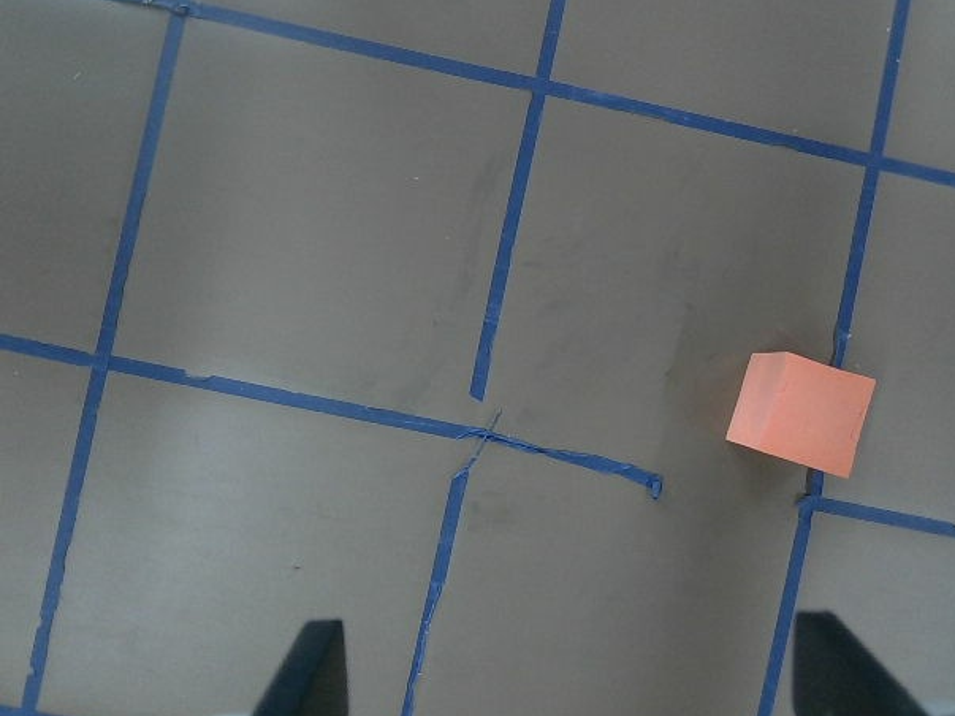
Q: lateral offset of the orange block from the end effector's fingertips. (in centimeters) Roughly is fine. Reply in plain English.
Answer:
It comes to 16 cm right.
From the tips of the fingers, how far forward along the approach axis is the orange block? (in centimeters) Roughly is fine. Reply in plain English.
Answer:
Still 28 cm.
